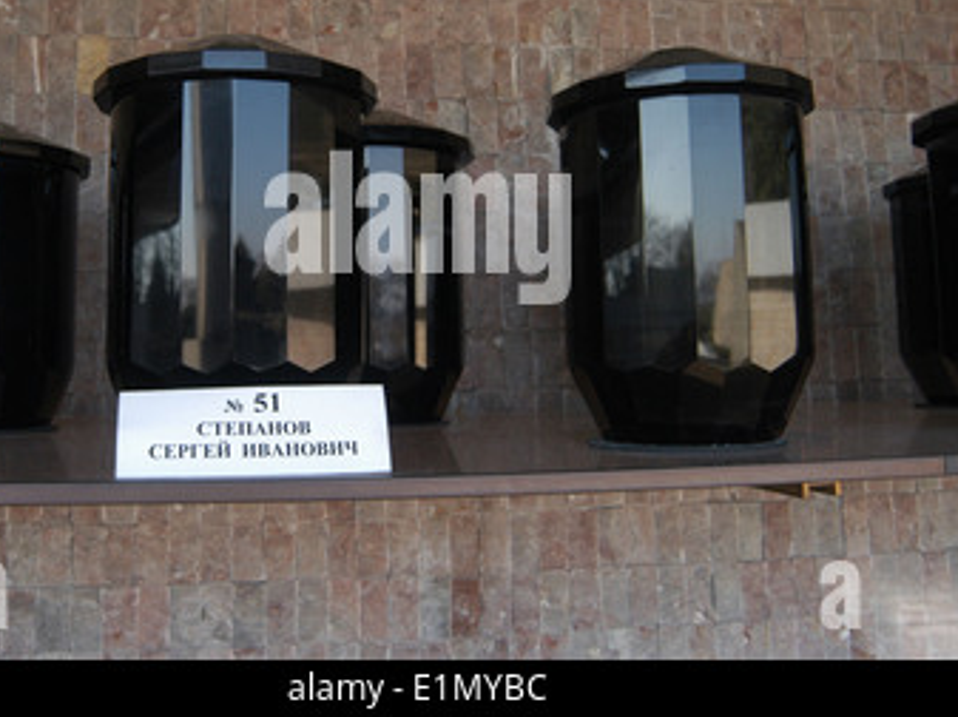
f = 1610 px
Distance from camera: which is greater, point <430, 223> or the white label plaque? Point <430, 223> is farther.
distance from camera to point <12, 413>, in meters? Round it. It's roughly 1.3 metres from the lens.
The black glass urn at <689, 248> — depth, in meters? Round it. Depth: 1.1 metres.
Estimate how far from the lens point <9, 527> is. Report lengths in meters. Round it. Around 1.6 metres.
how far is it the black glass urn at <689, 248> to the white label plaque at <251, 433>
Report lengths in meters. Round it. 0.3 metres or so.
